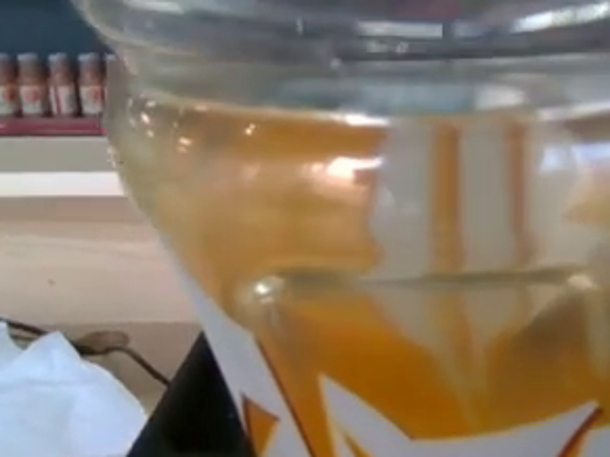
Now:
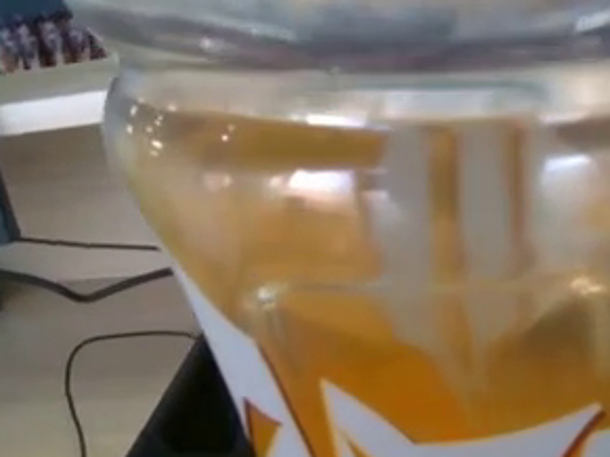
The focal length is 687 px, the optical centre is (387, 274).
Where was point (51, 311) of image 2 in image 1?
out of view
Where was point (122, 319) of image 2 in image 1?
out of view
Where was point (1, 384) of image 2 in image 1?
out of view
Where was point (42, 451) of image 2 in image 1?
out of view
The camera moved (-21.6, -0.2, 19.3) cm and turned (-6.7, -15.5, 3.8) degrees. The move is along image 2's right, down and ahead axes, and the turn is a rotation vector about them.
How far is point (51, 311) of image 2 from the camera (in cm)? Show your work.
In image 1: out of view, so can't triangulate
Estimated depth ~ 51.3 cm
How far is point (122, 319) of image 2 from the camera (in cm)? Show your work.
In image 1: out of view, so can't triangulate
Estimated depth ~ 48.9 cm
